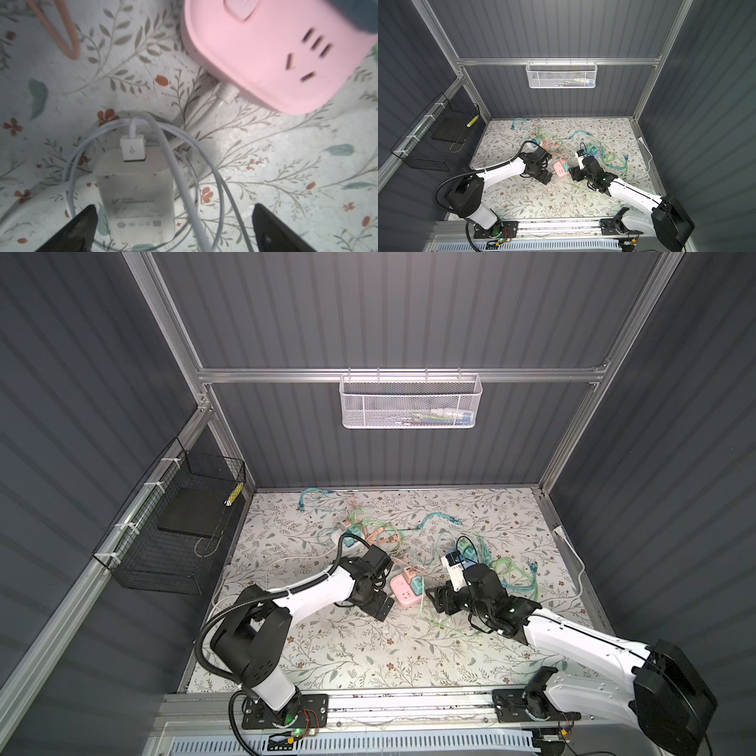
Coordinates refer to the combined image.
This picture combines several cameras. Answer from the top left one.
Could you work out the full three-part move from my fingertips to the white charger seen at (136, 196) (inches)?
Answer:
Go 0.8 inches left, 0.3 inches up and 0.2 inches forward.
